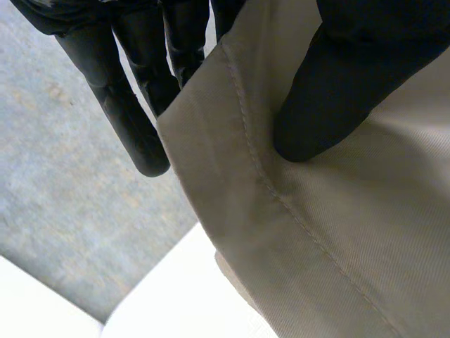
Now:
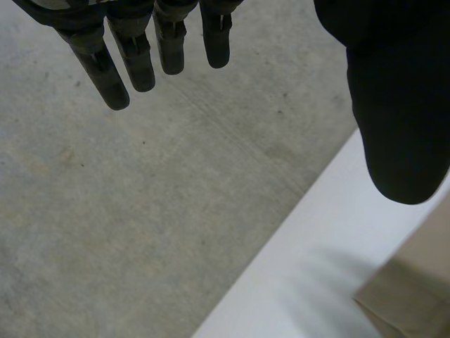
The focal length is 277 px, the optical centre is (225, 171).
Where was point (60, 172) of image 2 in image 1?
[49, 107]
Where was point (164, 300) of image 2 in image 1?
[144, 226]
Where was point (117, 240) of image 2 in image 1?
[103, 174]
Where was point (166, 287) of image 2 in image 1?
[146, 216]
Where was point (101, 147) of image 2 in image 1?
[89, 87]
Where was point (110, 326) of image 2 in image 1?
[97, 244]
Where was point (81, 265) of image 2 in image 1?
[71, 194]
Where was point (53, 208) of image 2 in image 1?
[43, 141]
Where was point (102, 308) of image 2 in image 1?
[90, 230]
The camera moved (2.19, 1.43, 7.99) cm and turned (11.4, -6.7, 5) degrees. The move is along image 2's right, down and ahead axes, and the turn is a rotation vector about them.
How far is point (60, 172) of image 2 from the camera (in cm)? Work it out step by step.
Same point in image 1: (49, 107)
Lens distortion: small
Without the rotation = (49, 107) rotated by (-11.4, 6.7, -5) degrees = (92, 178)
Parallax in x = 92 - 60 = 32 px
Pixels from centre = 92 - 225 = -133 px
Depth = (focal length × move right - pixels from centre × move ahead) / parallax = (277 × 2.19 - (-133) × 7.99) / 32 = (606.63 - (-1062.67)) / 32 = 1669.3 / 32 = 52.2 cm
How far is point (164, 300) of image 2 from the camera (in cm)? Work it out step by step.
Same point in image 1: (144, 226)
Lens distortion: small
Without the rotation = (144, 226) rotated by (-11.4, 6.7, -5) degrees = (182, 290)
Parallax in x = 182 - 164 = 18 px
Pixels from centre = 182 - 225 = -43 px
Depth = (focal length × move right - pixels from centre × move ahead) / parallax = (277 × 2.19 - (-43) × 7.99) / 18 = (606.63 - (-343.57)) / 18 = 950.2 / 18 = 52.8 cm
